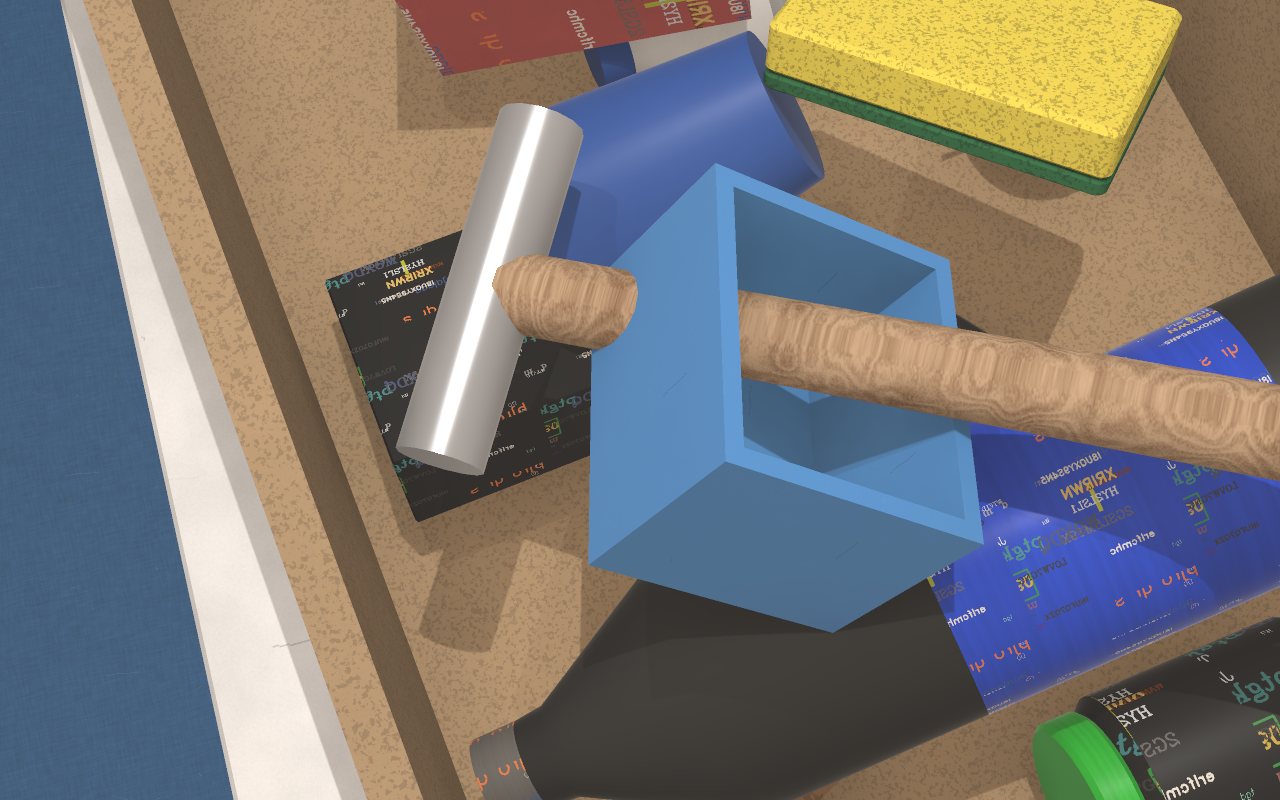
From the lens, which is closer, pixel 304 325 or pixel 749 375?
pixel 749 375

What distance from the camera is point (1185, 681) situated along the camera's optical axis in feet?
1.938

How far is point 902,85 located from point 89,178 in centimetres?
120.2

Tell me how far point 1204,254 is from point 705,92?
25.4 cm

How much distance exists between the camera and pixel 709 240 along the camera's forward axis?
467 millimetres

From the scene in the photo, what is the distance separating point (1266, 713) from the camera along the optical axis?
1.893ft

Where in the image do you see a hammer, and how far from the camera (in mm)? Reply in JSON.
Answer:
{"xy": [785, 342], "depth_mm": 481}

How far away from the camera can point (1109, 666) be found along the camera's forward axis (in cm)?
65.1

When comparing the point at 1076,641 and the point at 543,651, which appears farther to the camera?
the point at 543,651

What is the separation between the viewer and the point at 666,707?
1.712 feet

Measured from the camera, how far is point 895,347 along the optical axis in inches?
18.58

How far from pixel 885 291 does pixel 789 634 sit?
4.19 inches

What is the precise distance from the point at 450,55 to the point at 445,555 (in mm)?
191

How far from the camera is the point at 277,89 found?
2.356 ft

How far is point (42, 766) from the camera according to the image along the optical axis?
1420 millimetres

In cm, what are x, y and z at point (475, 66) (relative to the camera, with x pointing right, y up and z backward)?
(-6.4, 12.9, -67.2)

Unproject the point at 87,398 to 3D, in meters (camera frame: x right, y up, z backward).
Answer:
(-0.484, 0.001, -1.516)

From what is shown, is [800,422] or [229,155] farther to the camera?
[229,155]
